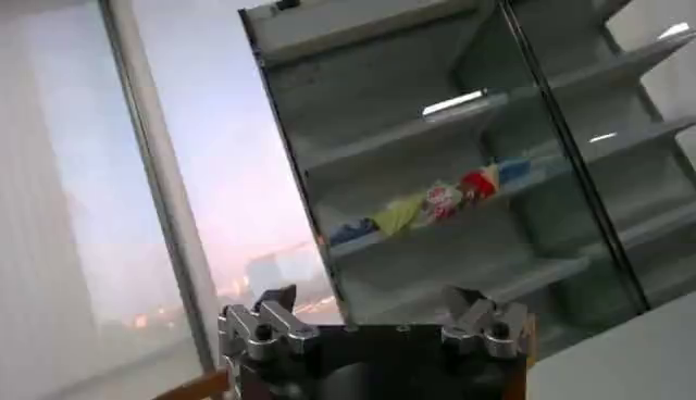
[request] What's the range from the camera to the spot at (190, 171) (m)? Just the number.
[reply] 1.61
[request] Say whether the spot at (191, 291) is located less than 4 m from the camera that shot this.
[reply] Yes.
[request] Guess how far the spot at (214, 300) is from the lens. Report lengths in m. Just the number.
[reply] 1.78
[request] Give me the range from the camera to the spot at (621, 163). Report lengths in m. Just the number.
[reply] 1.59
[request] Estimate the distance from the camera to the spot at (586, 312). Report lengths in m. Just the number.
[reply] 1.48
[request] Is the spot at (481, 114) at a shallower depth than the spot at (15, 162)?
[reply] Yes.
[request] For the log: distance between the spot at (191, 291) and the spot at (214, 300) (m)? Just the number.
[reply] 0.12
